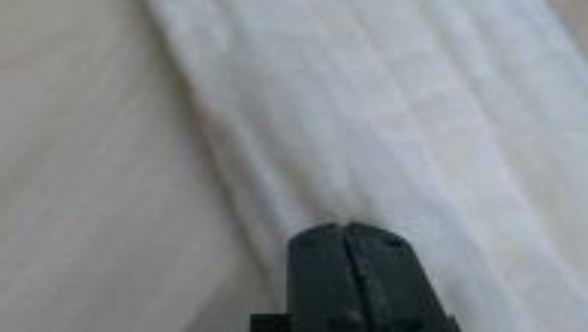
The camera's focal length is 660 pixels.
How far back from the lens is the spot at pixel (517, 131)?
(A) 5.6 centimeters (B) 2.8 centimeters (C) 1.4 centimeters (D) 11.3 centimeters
(D) 11.3 centimeters

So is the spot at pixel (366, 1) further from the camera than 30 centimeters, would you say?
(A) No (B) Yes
(A) No

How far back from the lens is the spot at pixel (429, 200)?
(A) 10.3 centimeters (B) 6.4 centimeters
(A) 10.3 centimeters

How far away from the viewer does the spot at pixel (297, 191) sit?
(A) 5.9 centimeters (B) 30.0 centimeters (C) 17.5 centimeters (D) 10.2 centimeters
(D) 10.2 centimeters

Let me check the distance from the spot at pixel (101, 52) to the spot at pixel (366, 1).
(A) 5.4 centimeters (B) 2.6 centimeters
(A) 5.4 centimeters

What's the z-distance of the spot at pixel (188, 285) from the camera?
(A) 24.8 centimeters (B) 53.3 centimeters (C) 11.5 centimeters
(C) 11.5 centimeters

